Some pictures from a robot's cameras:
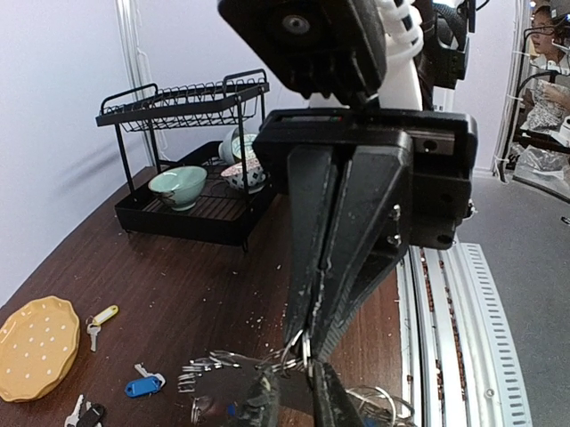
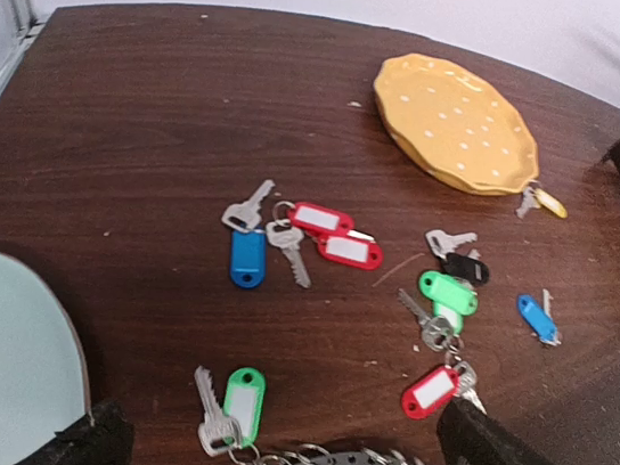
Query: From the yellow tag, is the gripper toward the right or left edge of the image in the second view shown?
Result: left
